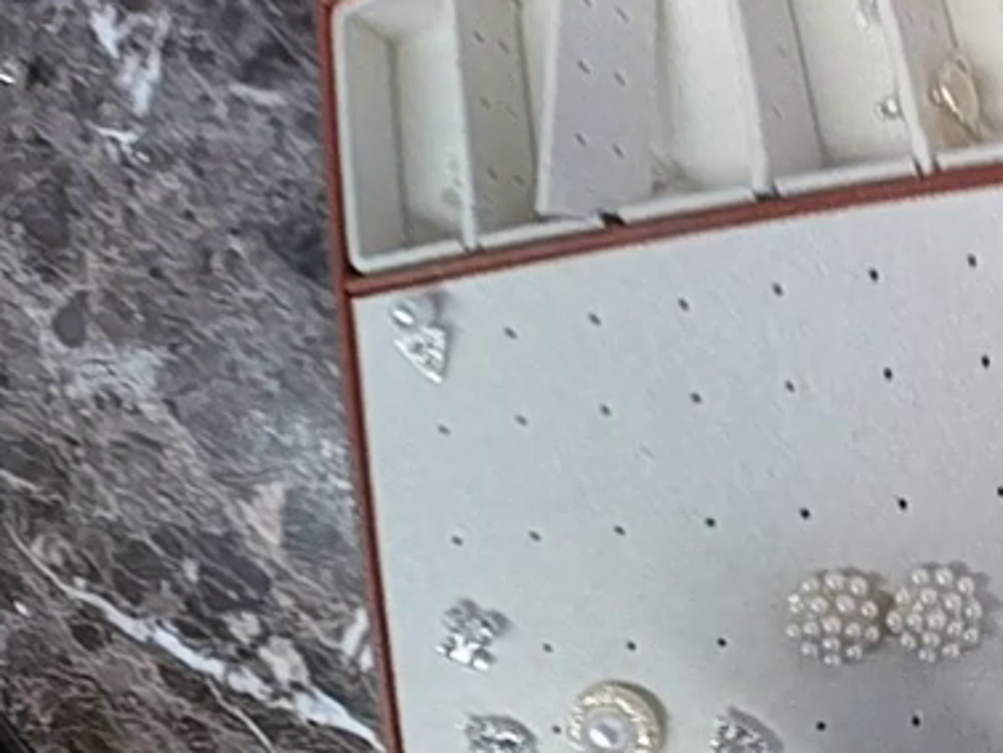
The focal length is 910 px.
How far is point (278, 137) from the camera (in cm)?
19.6
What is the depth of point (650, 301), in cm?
13.7
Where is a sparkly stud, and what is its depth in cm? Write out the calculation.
Location: (618, 719)
Edges: (569, 717), (660, 740)
Size in the image = √((660 - 569)² + (740 - 717)²) = 94 px
Physical size ≈ 1.5 cm
Depth = focal length · physical size / size in the image = 910 · 1.5 / 94 = 14.5 cm
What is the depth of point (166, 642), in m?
0.21
